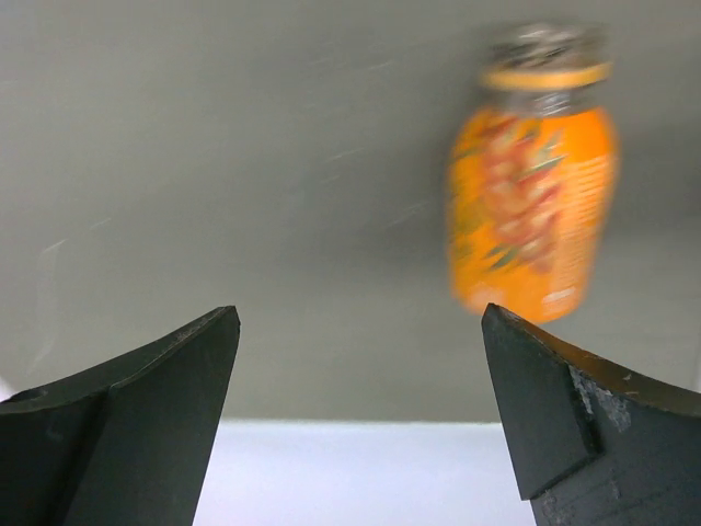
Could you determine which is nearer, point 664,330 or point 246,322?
point 664,330

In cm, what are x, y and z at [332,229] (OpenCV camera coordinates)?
(-1.4, -2.1, 26.0)

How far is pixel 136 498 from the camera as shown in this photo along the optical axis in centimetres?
8.5

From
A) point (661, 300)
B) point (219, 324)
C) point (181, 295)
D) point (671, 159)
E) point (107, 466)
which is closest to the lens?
point (107, 466)

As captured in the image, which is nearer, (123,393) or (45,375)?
(123,393)

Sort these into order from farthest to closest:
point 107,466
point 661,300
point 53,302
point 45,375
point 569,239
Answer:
1. point 45,375
2. point 53,302
3. point 661,300
4. point 569,239
5. point 107,466

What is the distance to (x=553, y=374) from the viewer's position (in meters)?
0.096

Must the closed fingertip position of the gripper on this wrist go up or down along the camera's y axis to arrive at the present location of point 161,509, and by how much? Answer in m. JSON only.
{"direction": "down", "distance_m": 0.036}

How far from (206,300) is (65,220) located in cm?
11.4

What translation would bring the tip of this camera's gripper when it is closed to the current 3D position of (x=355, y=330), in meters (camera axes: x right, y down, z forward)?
(-0.001, 0.029, 0.164)

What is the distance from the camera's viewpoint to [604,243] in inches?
9.01

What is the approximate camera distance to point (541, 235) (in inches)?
6.45

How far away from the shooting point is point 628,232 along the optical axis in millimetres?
222

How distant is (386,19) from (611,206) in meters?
0.143

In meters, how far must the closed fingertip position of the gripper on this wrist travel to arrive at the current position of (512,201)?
0.073

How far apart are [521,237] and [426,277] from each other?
0.106 meters

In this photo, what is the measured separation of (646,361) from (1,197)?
459 mm

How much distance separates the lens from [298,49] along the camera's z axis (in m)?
0.199

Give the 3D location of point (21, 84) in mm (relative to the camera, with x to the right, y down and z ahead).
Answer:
(-191, -102, 242)

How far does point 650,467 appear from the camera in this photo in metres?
0.064

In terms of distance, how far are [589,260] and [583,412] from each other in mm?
179

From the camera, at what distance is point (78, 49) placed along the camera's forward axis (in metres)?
0.221

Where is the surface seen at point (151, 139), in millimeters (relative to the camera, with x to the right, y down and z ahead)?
(-119, -72, 247)

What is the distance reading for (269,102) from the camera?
0.715ft

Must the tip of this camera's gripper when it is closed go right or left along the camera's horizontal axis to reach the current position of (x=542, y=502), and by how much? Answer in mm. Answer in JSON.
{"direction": "right", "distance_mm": 44}

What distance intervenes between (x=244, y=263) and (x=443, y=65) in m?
0.178

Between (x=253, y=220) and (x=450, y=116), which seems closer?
(x=450, y=116)
